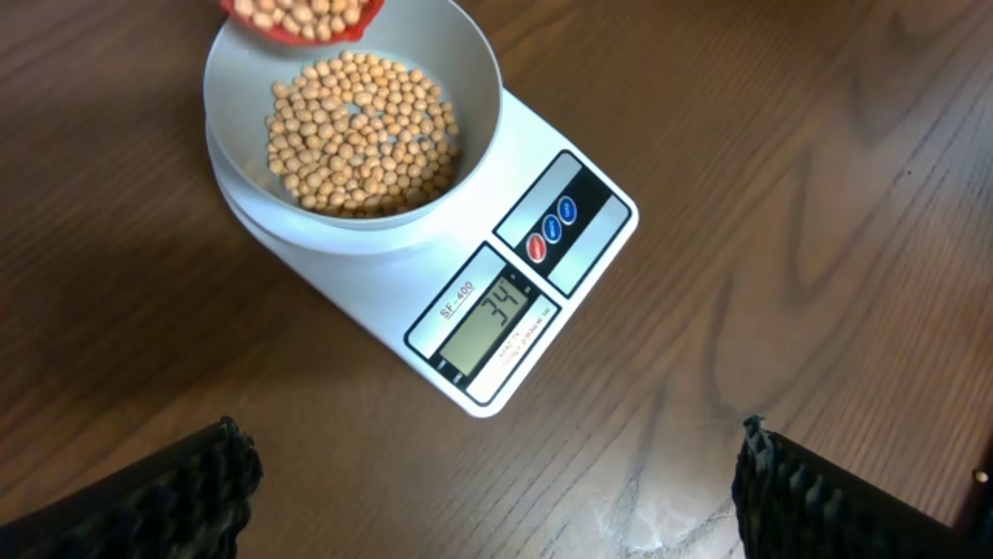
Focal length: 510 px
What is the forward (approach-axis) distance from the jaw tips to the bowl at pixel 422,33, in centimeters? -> Estimated 20.0 cm.
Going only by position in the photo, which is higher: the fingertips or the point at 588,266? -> The point at 588,266 is higher in the photo.
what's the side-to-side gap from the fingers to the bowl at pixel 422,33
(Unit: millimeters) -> That's 38 mm to the left.
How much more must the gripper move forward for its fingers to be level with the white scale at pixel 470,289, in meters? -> The white scale at pixel 470,289 is 0.163 m ahead.
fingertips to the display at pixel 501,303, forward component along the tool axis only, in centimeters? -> 16.2 cm from the fingertips.
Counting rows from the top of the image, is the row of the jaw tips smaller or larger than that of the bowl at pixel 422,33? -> The row number is larger for the jaw tips.
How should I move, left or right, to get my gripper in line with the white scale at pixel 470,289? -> Should be left.
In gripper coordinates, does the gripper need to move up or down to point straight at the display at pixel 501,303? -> It's down.
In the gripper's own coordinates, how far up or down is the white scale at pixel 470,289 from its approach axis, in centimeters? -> Go 4.8 cm down.
